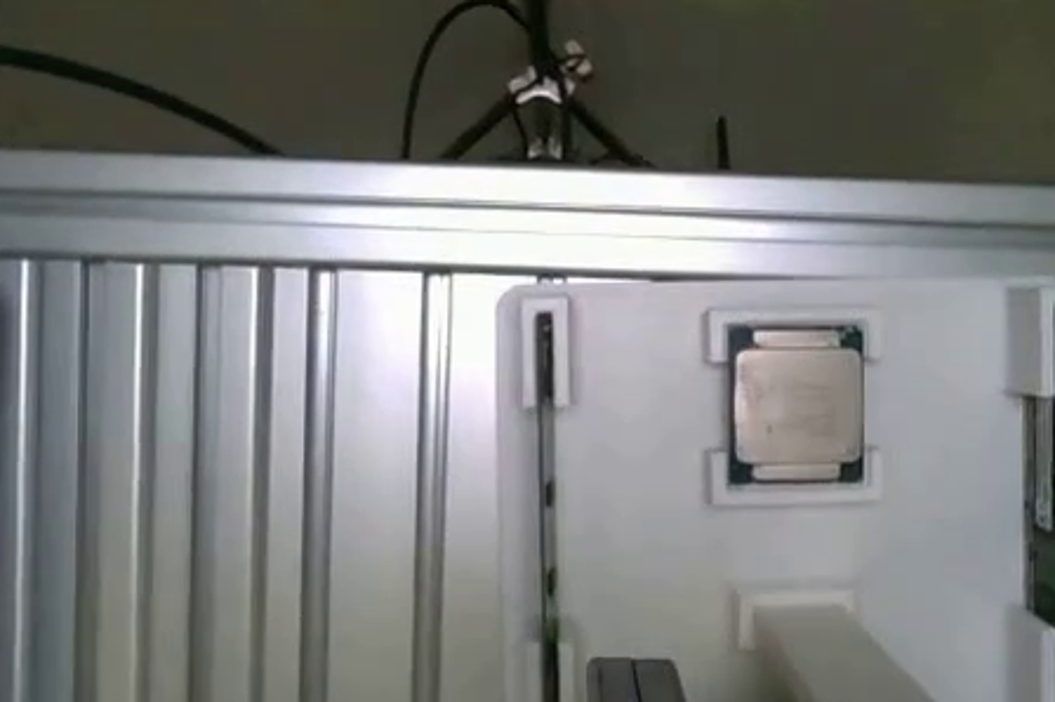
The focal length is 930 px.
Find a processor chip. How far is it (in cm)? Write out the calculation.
Location: (794, 375)
Edges: (795, 328), (795, 481)
Apparent size = 481 - 328 = 153 px
Real size ≈ 5.0 cm
Distance from the camera = focal length × real size / apparent size = 930 × 5.0 / 153 = 30.4 cm
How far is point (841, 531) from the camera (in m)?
0.316
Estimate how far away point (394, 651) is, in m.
0.324
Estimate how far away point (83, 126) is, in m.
1.158
